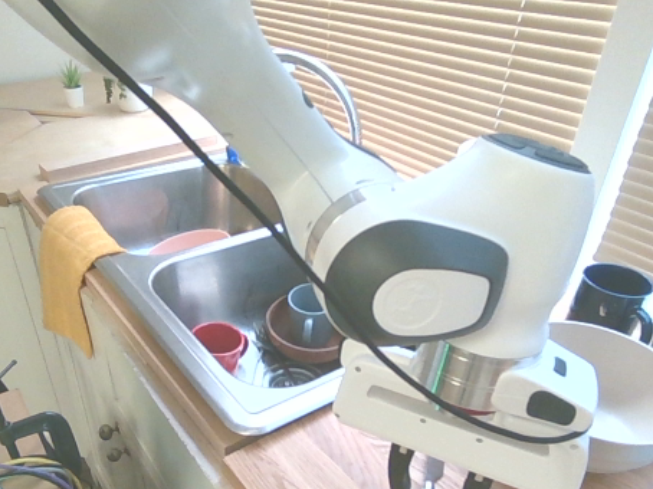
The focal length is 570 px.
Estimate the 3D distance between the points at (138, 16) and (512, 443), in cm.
37.4
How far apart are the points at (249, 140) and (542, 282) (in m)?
0.210
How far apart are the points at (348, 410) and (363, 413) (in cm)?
1.3
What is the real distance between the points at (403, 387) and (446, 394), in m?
0.049
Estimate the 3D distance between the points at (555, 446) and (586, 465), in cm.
2.2
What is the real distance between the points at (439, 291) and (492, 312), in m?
0.048
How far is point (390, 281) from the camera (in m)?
0.321
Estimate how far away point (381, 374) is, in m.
0.454
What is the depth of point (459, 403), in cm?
40.2
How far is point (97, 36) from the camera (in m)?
0.247
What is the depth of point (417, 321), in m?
0.336
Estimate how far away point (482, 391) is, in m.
0.392
